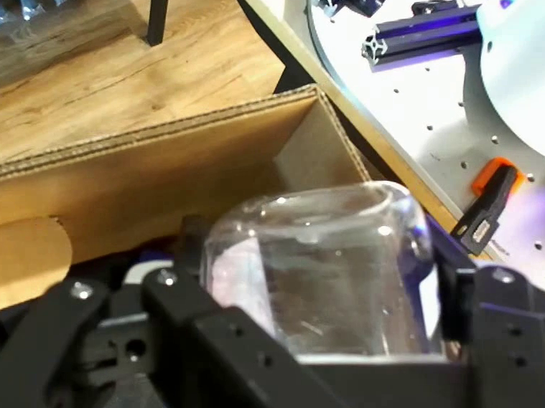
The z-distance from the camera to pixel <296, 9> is 18 inches.
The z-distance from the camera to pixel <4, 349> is 4 inches.
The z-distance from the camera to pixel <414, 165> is 17 inches.
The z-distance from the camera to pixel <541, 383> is 3 inches.
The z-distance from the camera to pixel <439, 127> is 17 inches.
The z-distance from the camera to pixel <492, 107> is 18 inches.
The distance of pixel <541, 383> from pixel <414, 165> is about 14 inches.
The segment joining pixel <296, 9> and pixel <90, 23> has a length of 44 inches.
